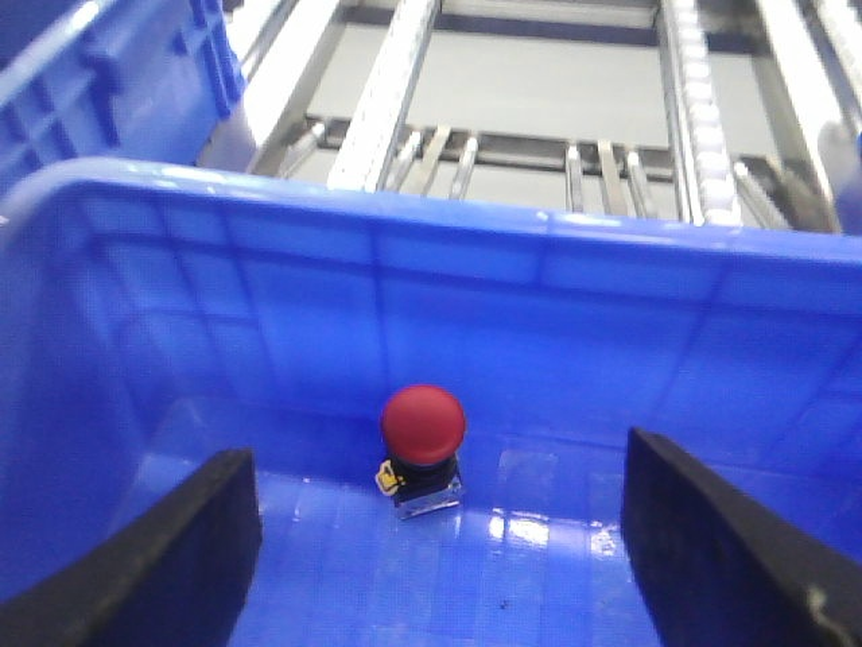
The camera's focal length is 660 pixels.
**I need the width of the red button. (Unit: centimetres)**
3.7 centimetres

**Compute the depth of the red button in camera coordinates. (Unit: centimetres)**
29.1 centimetres

